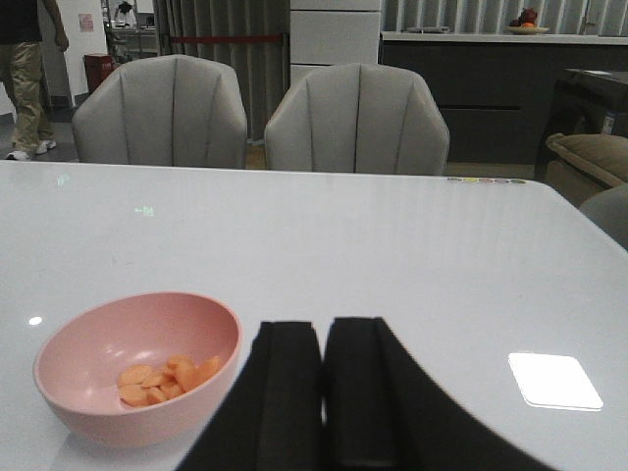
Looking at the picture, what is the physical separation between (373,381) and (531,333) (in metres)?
0.41

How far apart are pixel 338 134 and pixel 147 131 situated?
0.52 meters

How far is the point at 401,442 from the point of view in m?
0.07

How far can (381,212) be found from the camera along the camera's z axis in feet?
2.38

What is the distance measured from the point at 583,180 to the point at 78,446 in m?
1.37

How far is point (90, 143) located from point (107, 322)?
3.319 feet

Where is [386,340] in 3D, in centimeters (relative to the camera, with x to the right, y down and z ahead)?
(1.6, 2.5, 10.3)

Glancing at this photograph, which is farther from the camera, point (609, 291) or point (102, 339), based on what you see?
point (609, 291)

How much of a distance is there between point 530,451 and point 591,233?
439mm

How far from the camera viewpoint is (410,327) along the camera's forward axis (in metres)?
0.46

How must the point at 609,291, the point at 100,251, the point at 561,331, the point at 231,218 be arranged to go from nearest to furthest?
the point at 561,331
the point at 609,291
the point at 100,251
the point at 231,218

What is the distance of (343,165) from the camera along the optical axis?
127.8 centimetres

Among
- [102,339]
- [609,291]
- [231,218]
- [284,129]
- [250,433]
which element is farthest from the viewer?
[284,129]

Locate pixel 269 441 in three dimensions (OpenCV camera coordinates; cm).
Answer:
(-0.6, 3.4, 7.5)

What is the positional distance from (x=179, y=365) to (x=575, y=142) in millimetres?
1401

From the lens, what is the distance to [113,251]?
1.944 feet

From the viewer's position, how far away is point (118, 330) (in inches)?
15.03

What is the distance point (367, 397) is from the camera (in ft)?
0.29

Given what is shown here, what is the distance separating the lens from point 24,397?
1.189ft

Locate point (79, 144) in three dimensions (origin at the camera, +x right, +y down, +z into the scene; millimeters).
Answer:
(-595, -205, 1253)

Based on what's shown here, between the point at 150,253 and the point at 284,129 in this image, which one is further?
the point at 284,129

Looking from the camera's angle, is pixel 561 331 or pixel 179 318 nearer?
pixel 179 318

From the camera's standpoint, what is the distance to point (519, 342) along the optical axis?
43.8 cm
